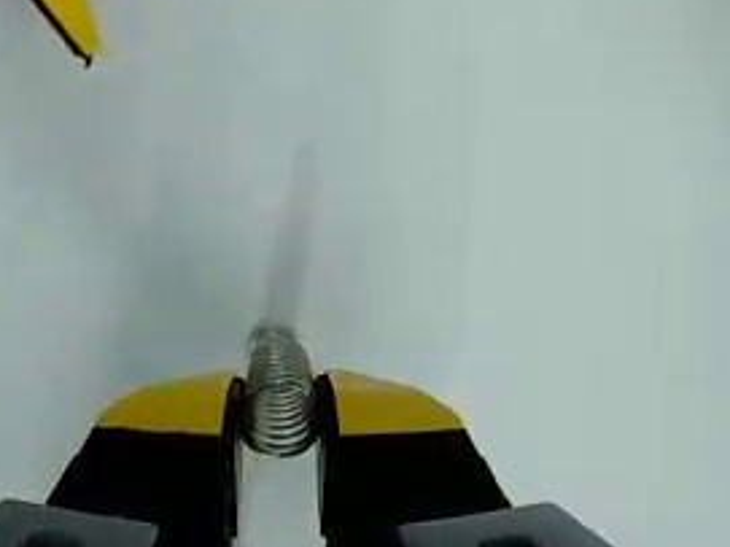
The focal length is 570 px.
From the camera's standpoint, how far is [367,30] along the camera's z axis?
21.2cm

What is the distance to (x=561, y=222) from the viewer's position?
0.741 feet

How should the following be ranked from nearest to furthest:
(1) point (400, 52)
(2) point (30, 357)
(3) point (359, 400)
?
(3) point (359, 400) < (2) point (30, 357) < (1) point (400, 52)

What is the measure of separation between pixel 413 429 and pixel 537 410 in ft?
0.474

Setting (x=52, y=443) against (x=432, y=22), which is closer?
(x=52, y=443)

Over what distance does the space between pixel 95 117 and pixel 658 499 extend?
11.82 inches

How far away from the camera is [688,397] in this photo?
0.238 metres

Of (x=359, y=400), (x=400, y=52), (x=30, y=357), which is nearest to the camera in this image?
(x=359, y=400)

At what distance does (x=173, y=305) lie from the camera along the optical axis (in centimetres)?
19.3

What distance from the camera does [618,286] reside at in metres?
0.231

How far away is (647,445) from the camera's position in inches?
9.15

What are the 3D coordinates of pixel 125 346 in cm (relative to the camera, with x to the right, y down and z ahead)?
(-8.2, 2.9, 18.9)

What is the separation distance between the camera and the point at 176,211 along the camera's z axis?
0.637 feet

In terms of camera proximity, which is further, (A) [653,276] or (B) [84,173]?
(A) [653,276]

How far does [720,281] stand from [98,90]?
0.294 metres

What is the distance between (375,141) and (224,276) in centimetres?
7.5

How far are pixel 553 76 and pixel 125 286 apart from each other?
19.3cm

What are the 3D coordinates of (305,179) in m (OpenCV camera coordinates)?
(-0.021, -0.034, 0.204)

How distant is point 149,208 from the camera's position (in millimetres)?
192

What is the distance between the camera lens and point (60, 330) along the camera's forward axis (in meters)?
0.184

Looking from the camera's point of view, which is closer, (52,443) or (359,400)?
(359,400)

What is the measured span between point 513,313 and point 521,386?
30 mm

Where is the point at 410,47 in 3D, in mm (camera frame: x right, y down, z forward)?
(20, -89, 215)
